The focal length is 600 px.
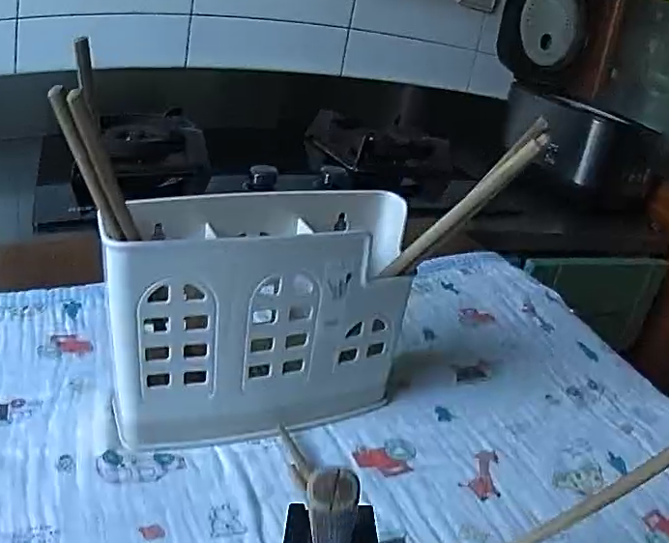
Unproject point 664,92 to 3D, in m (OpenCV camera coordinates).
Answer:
(0.733, -0.434, 1.160)

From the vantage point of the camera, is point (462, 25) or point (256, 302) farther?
point (462, 25)

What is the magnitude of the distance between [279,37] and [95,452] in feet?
3.27

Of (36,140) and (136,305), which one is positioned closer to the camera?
(136,305)

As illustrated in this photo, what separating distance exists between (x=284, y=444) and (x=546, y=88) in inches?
43.91

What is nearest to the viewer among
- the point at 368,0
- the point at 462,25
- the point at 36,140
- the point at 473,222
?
the point at 473,222

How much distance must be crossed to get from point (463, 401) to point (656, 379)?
0.91 m

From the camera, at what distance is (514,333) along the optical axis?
0.56m

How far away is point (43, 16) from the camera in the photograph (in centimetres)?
93.2

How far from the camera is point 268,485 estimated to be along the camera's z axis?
1.116 feet

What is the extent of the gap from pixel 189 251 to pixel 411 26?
1100mm

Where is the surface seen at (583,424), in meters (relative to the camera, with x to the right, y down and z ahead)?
(0.202, 0.118, 0.441)

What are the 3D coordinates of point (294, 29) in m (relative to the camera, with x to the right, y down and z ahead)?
(-0.079, -0.496, 1.144)

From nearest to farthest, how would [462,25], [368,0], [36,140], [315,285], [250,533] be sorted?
[250,533] < [315,285] < [36,140] < [368,0] < [462,25]

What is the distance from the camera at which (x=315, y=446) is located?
1.231 feet

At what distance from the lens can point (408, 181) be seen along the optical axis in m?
1.00

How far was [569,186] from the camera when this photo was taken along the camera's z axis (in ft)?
3.48

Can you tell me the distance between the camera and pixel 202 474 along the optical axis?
0.34 metres

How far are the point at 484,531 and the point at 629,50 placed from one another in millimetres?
1279

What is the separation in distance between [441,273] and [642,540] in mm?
373

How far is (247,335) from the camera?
0.34 meters

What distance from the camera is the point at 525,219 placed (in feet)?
3.14

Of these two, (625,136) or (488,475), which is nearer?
(488,475)
